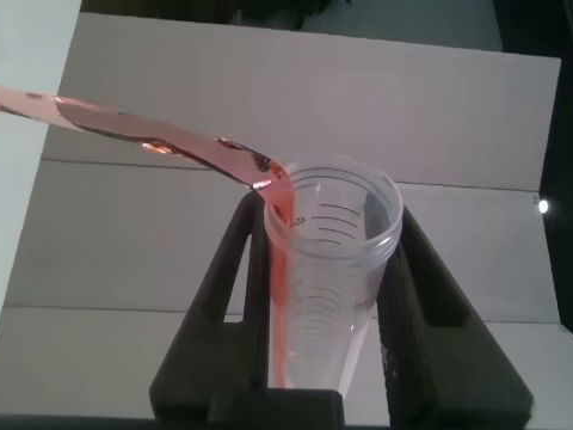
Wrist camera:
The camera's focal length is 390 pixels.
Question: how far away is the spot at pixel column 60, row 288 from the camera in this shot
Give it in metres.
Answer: about 0.959 m

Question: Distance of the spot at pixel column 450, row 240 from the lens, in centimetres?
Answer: about 117.7 cm

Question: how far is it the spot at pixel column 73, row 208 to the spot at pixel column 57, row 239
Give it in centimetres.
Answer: about 8.9 cm

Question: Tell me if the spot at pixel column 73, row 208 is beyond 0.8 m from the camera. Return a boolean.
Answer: true

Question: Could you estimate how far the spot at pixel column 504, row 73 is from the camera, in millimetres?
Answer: about 1155 mm

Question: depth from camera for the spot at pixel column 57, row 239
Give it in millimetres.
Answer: about 992 mm

